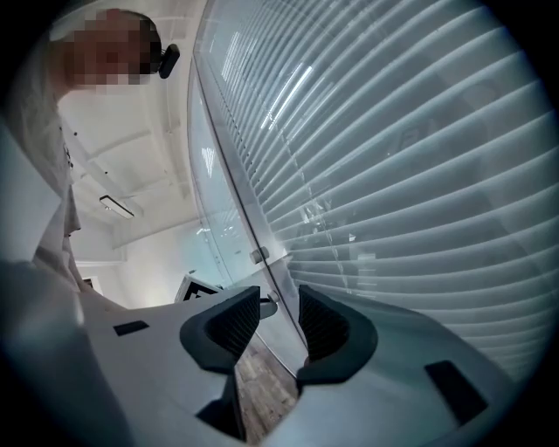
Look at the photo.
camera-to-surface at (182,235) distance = 3.52m
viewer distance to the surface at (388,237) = 0.10m
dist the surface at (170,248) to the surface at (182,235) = 0.54m
